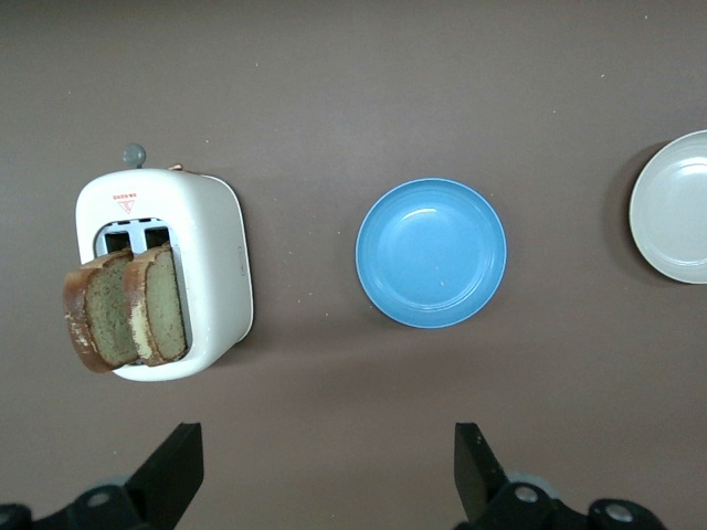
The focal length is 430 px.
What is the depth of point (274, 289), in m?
0.598
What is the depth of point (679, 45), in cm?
54.6
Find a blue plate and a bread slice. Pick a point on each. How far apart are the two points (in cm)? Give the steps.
Blue plate: pixel (431, 243), depth ≈ 57.8 cm
Bread slice: pixel (94, 304), depth ≈ 37.3 cm
Difference across the image ≈ 33.7 cm
Depth difference = 57.8 - 37.3 = 20.5 cm
Total distance = sqrt(difference across the image^2 + depth difference^2) = sqrt(33.7^2 + 20.5^2) = 39.4 cm
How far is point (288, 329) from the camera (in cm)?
60.5
